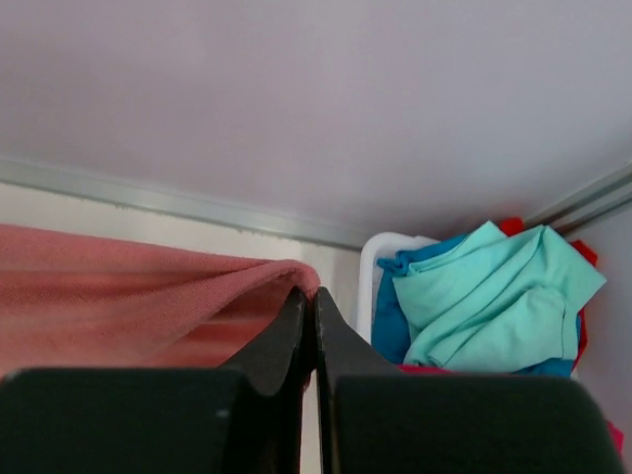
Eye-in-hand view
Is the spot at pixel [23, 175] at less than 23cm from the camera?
nope
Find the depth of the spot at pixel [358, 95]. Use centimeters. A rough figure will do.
34cm
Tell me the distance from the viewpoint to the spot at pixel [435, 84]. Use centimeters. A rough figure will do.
32cm
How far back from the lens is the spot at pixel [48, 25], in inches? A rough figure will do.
11in
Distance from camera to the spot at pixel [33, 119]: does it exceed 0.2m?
yep
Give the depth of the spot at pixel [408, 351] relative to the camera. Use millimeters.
416mm
